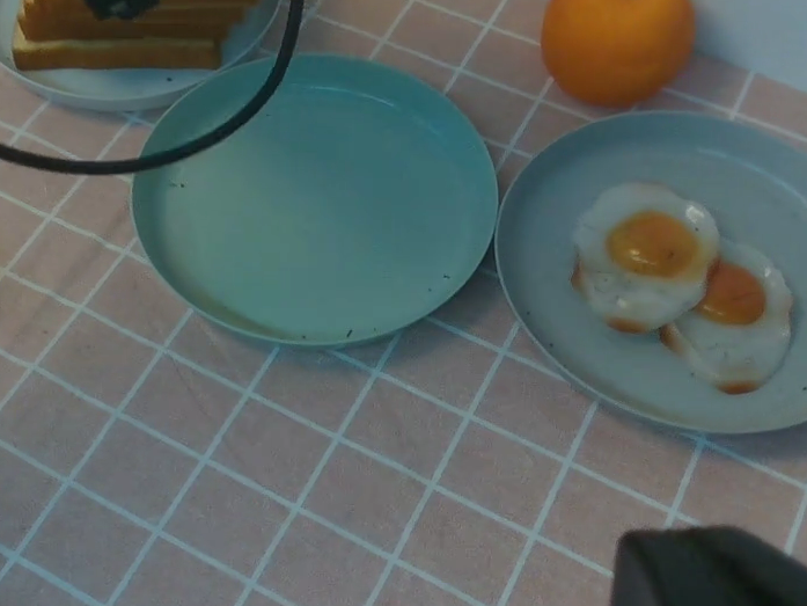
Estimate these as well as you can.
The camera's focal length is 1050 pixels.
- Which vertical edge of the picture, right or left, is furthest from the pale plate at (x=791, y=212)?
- Left
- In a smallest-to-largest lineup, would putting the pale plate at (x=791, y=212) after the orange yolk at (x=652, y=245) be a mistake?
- No
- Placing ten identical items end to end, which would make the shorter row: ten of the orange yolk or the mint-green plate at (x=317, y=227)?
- The orange yolk
